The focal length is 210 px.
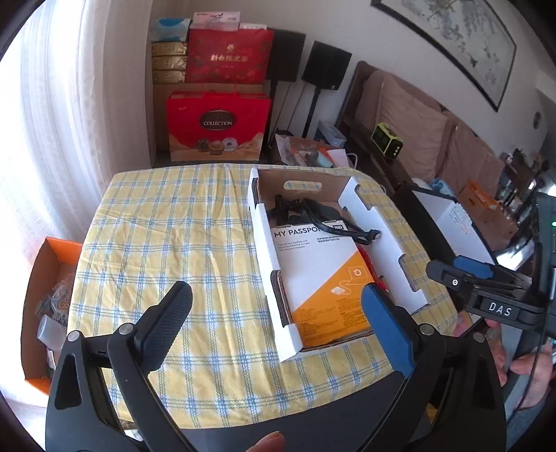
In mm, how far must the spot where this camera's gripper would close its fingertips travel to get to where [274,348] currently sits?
119

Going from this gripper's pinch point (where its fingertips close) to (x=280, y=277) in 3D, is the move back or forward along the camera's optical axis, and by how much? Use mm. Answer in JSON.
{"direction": "forward", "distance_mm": 74}

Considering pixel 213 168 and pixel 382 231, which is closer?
pixel 382 231

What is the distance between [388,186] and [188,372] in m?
0.777

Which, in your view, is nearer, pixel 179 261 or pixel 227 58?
pixel 179 261

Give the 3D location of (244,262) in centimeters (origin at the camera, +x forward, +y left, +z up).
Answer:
(26.7, 4.0, -4.8)

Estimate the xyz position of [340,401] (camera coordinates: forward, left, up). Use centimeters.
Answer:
(17.8, -7.4, -20.6)

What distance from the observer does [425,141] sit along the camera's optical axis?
0.913m

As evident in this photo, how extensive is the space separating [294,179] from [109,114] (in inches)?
15.53

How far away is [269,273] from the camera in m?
0.208

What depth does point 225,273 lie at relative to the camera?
25.3 cm

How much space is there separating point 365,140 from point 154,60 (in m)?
0.866

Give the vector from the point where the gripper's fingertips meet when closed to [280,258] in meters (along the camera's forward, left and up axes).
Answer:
(0.099, -0.005, -0.002)

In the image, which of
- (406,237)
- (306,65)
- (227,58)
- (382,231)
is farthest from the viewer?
(306,65)

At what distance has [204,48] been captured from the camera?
1.603 ft

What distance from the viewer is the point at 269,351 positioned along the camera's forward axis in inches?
7.75

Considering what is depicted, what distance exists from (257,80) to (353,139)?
54.7 centimetres

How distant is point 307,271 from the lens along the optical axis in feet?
0.721

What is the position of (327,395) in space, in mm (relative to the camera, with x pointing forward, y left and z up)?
(169, -54, -181)

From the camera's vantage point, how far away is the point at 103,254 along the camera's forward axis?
222mm

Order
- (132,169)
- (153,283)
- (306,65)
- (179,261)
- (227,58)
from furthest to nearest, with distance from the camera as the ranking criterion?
(306,65) → (227,58) → (132,169) → (179,261) → (153,283)

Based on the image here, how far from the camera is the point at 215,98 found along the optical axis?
21.62 inches

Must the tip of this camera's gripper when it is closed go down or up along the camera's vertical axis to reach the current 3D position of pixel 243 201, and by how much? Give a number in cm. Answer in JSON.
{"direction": "up", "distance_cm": 7.1}

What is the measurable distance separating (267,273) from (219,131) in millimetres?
580

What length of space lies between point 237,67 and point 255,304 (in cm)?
70.1

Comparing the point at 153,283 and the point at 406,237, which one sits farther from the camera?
the point at 406,237

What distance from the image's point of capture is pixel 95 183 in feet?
1.069
